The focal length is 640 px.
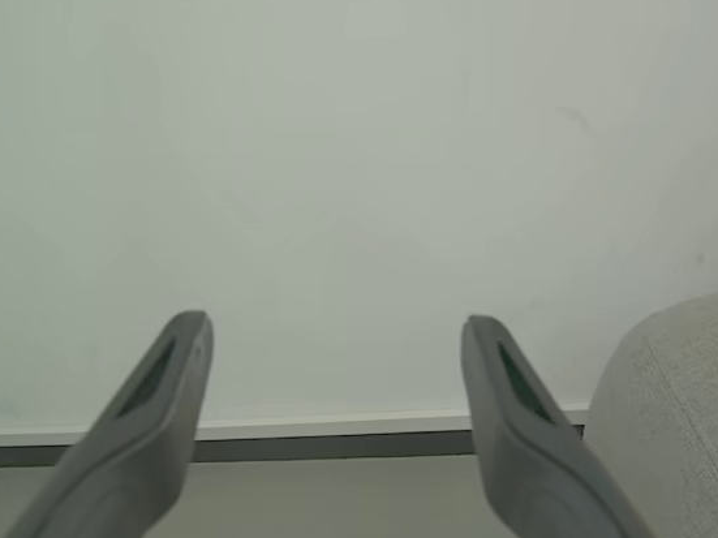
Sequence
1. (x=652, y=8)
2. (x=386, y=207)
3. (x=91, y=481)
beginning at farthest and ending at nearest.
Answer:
(x=386, y=207) > (x=652, y=8) > (x=91, y=481)

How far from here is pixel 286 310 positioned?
0.790 m

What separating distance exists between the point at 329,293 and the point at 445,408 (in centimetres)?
21.5

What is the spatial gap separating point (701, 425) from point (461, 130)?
0.398 metres

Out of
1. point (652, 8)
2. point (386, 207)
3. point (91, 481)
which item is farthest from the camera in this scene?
point (386, 207)

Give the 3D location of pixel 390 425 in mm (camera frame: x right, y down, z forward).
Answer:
(39, 205, 829)

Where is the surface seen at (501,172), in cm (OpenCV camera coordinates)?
(14.9, -10.2, 68.7)

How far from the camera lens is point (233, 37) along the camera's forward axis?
666 millimetres

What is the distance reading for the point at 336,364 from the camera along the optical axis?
0.812 m

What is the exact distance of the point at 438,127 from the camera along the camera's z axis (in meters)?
0.676

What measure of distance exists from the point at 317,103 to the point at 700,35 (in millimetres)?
376

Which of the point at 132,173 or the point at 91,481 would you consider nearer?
the point at 91,481

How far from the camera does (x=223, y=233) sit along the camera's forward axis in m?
0.757

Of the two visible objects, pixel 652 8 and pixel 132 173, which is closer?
pixel 652 8

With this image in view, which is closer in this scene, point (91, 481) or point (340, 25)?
point (91, 481)

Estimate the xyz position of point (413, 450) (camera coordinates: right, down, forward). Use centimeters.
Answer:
(7.1, 24.2, 84.5)

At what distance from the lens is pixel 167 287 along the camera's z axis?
796 mm

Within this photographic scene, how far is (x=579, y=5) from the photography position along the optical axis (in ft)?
2.009

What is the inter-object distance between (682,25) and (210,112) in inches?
18.86

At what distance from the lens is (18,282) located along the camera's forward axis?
32.31 inches

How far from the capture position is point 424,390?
81.2cm

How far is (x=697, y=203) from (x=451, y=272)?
267mm

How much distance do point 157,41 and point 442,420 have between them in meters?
0.557
